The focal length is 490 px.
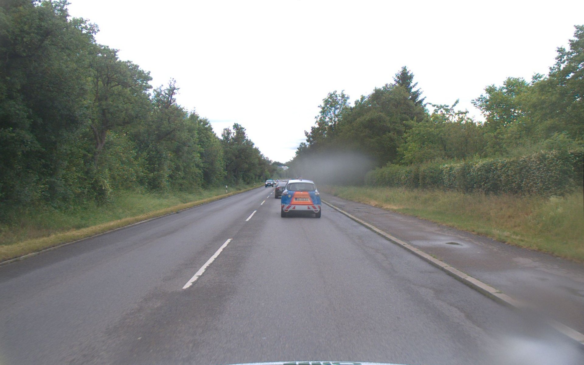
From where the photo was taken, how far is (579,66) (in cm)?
2217

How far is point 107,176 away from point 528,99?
24360 mm

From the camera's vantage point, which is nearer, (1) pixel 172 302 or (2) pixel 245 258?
(1) pixel 172 302

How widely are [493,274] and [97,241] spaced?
10.6 metres

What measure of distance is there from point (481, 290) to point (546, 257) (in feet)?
9.28

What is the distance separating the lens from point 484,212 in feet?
62.2

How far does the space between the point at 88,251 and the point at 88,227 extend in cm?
642

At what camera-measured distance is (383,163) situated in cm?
5059

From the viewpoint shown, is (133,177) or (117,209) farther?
(133,177)

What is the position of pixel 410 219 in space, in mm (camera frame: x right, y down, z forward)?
(4081, 1369, 17683)

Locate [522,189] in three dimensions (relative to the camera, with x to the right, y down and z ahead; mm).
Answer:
(8674, 369, 18904)

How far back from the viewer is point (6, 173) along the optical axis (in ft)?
53.9

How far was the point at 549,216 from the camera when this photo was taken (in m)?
14.1

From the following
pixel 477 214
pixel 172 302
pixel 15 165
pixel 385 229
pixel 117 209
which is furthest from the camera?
pixel 117 209

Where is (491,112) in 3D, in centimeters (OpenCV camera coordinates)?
(1419, -460, 3570)

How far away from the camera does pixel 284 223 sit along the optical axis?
58.4 feet

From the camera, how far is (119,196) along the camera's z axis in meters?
27.5

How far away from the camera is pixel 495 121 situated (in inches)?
1467

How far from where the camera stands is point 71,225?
1858 centimetres

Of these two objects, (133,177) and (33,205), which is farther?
(133,177)

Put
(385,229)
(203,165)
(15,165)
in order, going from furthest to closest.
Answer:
(203,165) > (15,165) > (385,229)

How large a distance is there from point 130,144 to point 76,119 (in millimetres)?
20214

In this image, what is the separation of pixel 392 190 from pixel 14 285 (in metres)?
29.9
